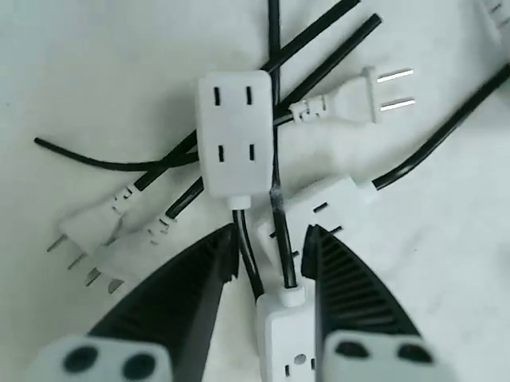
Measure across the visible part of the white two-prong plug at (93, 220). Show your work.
Real size ≈ 1.9 cm
Endpoints: (85, 208), (108, 242)
Size in the image = √((108 − 85)² + (242 − 208)²) = 41 px
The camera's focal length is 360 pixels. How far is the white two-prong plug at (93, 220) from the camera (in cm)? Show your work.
Distance = focal length × real size ÷ size in the image = 360 × 1.9 ÷ 41 = 16.7 cm
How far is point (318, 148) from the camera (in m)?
0.173
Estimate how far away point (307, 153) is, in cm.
17.3
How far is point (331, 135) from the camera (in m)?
0.172
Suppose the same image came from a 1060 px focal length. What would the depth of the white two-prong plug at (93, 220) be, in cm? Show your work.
Distance = focal length × real size ÷ size in the image = 1060 × 1.9 ÷ 41 = 49.1 cm
